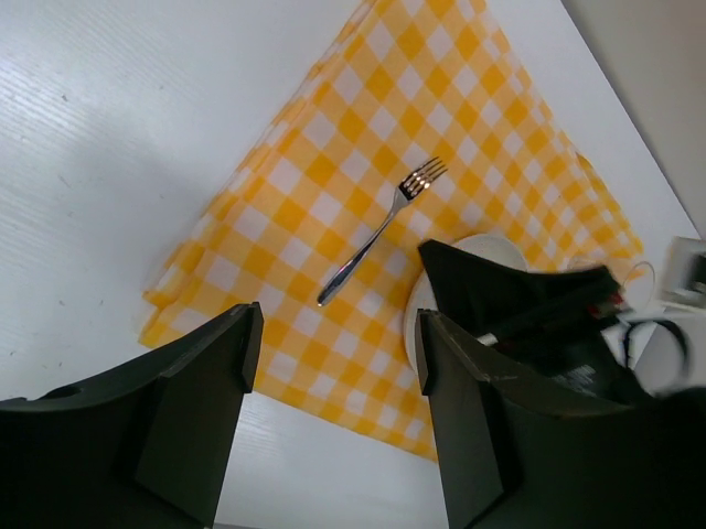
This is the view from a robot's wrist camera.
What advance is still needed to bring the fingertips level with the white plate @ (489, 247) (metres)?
Around 0.268 metres.

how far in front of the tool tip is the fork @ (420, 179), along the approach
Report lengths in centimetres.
Around 28.0 centimetres.

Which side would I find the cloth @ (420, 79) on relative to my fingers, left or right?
Right.

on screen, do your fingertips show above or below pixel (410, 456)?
Above.

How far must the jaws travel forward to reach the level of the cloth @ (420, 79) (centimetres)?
Around 33.2 centimetres.

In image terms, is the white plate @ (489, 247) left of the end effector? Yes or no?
No.

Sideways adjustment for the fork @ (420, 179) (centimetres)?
Right: 7.5 centimetres.

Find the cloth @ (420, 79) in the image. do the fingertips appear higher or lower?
Lower.

